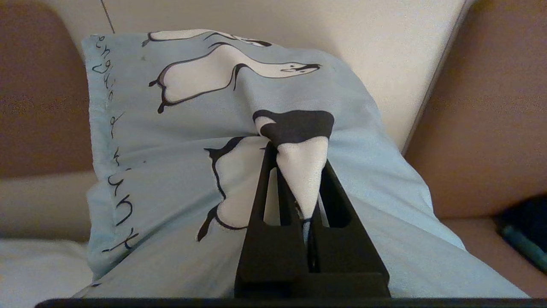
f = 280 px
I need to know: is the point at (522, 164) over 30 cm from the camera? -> Yes
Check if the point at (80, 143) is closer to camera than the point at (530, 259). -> Yes
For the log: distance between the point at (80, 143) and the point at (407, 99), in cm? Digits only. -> 58.0
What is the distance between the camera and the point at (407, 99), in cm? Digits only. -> 47.8
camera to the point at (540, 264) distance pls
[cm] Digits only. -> 61.1
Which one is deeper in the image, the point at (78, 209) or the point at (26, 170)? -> point at (78, 209)
